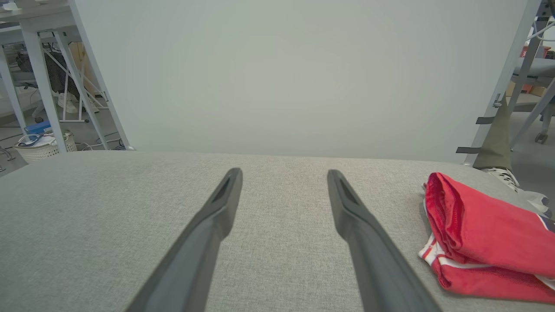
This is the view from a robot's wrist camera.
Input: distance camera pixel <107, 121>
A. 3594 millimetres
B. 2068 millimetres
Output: B
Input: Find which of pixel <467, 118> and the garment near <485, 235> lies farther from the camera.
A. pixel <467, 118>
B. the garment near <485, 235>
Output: A
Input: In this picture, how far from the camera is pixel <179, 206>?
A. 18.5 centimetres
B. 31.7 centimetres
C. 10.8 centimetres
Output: B
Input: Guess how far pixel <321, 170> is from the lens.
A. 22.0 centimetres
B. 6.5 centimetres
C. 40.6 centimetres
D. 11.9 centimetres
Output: C
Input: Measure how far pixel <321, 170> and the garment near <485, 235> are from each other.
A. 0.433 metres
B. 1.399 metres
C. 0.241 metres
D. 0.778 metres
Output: C
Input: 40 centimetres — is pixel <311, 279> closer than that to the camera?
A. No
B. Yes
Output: B
